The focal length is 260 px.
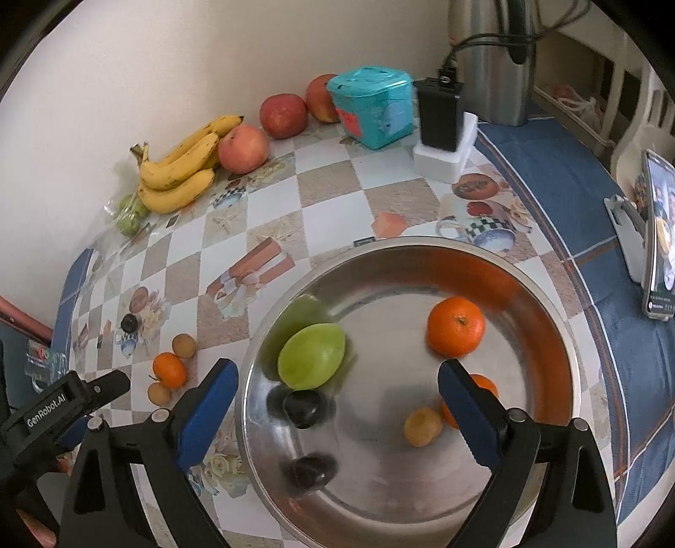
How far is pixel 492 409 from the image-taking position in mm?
70

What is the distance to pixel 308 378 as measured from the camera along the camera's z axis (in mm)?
162

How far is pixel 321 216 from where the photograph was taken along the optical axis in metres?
0.250

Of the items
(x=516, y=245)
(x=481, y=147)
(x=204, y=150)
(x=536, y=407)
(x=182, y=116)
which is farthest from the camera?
(x=182, y=116)

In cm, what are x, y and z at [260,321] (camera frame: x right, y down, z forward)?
(-6.7, 2.8, 22.2)

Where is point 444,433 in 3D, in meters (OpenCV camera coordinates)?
(0.075, 0.099, 0.148)

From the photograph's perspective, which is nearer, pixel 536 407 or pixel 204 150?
pixel 536 407

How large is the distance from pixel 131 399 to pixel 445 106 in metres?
0.465

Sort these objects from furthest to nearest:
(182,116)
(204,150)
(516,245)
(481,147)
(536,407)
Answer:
(182,116) > (204,150) > (481,147) > (516,245) > (536,407)

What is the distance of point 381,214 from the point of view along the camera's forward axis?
0.233 metres

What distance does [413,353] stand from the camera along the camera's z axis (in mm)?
178

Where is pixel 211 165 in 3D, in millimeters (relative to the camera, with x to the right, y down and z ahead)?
(-192, -194, 334)

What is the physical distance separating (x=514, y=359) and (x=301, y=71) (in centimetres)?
47.5

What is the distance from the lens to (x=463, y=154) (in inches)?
8.33

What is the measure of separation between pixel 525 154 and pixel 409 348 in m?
0.280

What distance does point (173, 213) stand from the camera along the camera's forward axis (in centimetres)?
34.9

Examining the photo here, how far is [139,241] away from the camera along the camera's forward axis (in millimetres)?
349

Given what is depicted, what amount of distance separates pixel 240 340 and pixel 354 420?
122 millimetres

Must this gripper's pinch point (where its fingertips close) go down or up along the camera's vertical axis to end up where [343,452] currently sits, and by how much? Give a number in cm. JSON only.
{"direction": "down", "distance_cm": 8.1}

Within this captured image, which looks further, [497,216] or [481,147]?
[481,147]

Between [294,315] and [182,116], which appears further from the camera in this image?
[182,116]

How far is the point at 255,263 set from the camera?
250 millimetres

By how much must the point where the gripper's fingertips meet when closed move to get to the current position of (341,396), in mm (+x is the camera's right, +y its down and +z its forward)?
(3, 42, 49)

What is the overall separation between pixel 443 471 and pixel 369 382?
88 millimetres

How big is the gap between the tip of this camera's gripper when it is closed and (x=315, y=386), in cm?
4.9

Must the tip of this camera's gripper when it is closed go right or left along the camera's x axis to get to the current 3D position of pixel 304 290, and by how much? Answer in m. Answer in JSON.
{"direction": "left", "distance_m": 0.024}

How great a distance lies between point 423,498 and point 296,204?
29.4cm
